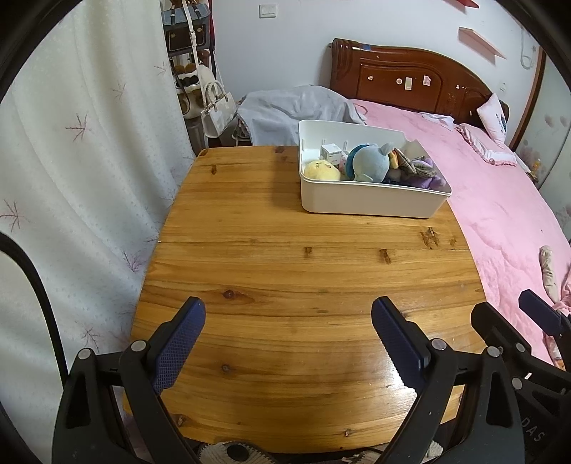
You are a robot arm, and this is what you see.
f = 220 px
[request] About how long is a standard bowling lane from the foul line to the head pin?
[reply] About 18 metres (60 feet)
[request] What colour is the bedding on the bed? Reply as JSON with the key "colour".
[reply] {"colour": "pink"}
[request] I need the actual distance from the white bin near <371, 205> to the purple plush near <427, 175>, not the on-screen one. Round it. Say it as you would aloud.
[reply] Thirteen centimetres.
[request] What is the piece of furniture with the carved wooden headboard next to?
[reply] The wooden table
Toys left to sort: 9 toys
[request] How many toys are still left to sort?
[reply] 9 toys
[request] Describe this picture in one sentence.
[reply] A two-fingered gripper is held over a bare wooden table with a bin of soft toys at its far end, in a room with a bed and a pale curtain.
